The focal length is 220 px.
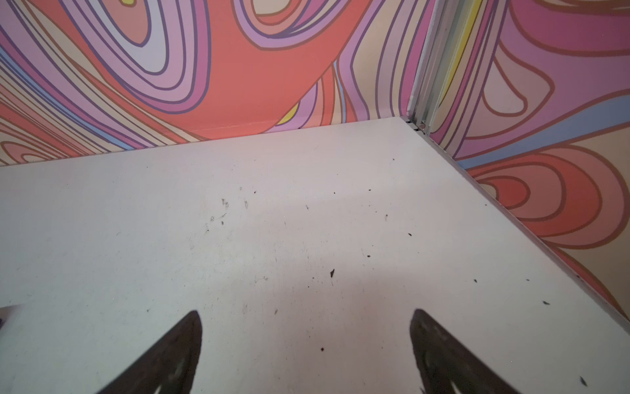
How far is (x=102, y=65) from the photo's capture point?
0.331 m

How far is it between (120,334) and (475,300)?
28.1 cm

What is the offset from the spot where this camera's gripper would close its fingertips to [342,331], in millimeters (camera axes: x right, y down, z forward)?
(30, 44, 71)

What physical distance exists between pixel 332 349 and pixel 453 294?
0.107m

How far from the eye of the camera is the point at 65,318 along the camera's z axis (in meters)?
0.184

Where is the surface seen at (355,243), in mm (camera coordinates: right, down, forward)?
(51, 44, 219)

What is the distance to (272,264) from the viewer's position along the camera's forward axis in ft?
0.681

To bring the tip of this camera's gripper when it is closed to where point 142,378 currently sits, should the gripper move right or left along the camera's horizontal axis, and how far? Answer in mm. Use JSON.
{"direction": "left", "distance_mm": 44}

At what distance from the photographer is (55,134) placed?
0.377 meters

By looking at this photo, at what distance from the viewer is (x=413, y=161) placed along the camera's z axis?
306mm

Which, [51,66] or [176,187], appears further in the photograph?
[51,66]

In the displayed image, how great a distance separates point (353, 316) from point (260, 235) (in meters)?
0.114

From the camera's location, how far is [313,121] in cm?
42.3

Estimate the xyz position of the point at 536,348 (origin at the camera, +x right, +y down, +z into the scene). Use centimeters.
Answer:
(16.1, 9.8, 15.2)

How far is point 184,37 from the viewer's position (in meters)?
0.323

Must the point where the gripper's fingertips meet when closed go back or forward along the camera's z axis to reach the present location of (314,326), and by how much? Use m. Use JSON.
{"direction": "forward", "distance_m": 0.075}

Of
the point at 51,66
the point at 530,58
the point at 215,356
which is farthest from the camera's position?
the point at 51,66

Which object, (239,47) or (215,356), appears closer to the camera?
(215,356)

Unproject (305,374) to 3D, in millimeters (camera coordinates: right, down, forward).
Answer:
(1, 113, 149)

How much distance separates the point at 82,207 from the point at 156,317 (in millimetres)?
203

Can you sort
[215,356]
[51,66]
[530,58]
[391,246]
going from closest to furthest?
1. [215,356]
2. [391,246]
3. [530,58]
4. [51,66]

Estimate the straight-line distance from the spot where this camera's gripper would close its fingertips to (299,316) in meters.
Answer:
0.089

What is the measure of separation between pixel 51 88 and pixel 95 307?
35.5 centimetres

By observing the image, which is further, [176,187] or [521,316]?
[176,187]

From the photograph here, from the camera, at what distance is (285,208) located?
0.258m

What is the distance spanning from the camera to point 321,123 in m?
0.427

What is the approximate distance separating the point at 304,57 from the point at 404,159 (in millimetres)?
219
